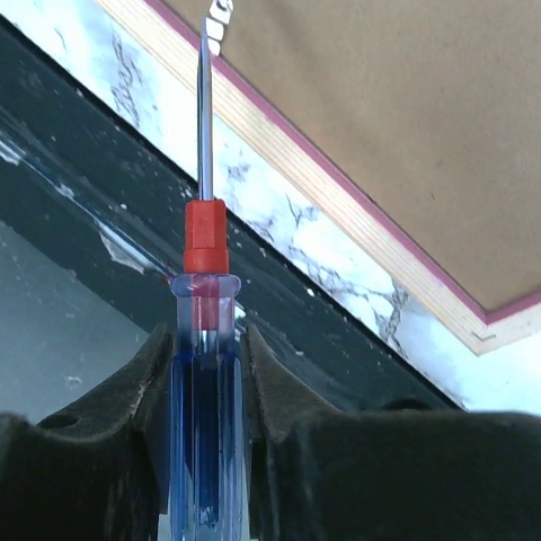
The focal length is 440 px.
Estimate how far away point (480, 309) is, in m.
0.208
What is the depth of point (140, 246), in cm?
27.4
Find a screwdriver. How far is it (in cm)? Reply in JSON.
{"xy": [205, 380], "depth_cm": 12.1}
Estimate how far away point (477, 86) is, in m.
0.154
